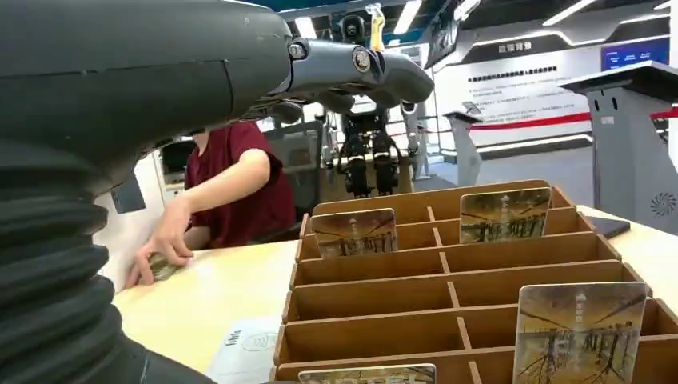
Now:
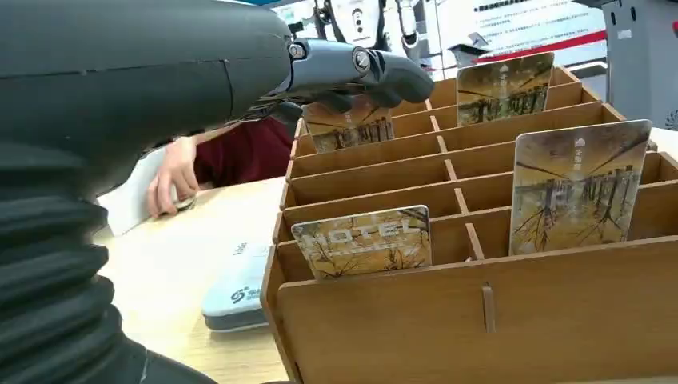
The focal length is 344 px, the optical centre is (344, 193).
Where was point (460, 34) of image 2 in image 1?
[455, 102]
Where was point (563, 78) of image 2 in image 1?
[558, 200]
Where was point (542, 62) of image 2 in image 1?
[540, 196]
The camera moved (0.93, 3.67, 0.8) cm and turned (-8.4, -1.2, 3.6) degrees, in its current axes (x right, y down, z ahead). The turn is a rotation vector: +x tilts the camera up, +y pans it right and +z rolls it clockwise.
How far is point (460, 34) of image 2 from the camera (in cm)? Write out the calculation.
Match in image 1: (455, 102)
Lens distortion: small
Corrected for the turn = (455, 102) rotated by (8.4, 1.2, -3.6) degrees = (461, 37)
Parallax in y = 37 − 34 = 3 px, too small to triangulate
Depth ≈ 467.9 cm
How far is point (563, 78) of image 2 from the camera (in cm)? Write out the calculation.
Match in image 1: (558, 200)
Lens distortion: small
Corrected for the turn = (558, 200) rotated by (8.4, 1.2, -3.6) degrees = (569, 135)
Parallax in y = 135 − 78 = 57 px
Pixels from centre = 135 − 193 = -58 px
Depth = (focal length × move down − pixels from centre × move ahead) / parallax = (344 × 3.67 − (-58) × 0.8) / 57 = (1262.48 − (-46.4)) / 57 = 1308.88 / 57 = 23.0 cm
